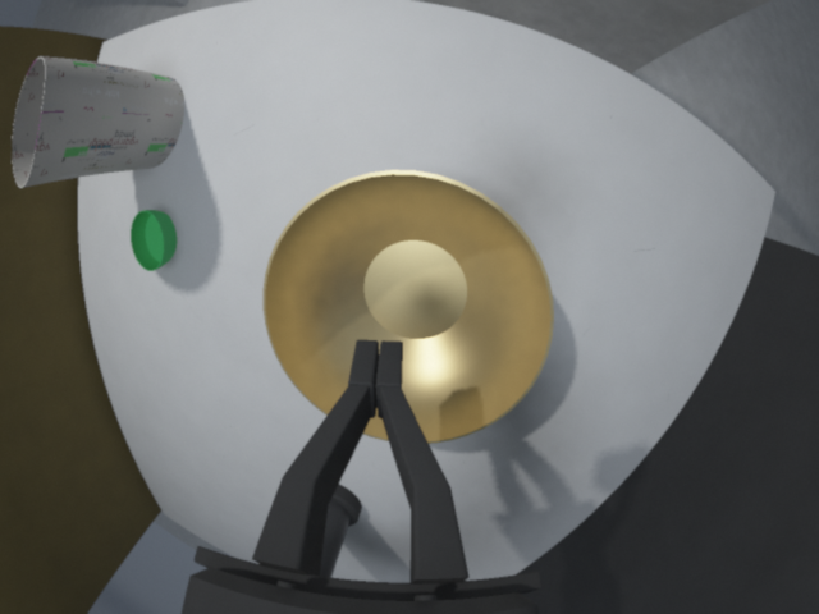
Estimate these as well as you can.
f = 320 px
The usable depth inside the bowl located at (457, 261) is 6.8 centimeters.
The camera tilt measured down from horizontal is 67°.
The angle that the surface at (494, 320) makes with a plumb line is 49°.
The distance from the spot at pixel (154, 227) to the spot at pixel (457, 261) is 29.9 centimeters.
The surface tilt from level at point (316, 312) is 51°.
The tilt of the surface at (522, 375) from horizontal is 83°.
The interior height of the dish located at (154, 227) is 1.8 centimeters.
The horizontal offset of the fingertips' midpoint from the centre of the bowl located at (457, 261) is 0.3 centimeters.
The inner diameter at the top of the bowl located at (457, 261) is 16.2 centimeters.
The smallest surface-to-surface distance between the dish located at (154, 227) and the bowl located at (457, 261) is 15.6 centimeters.
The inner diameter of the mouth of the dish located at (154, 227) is 5.9 centimeters.
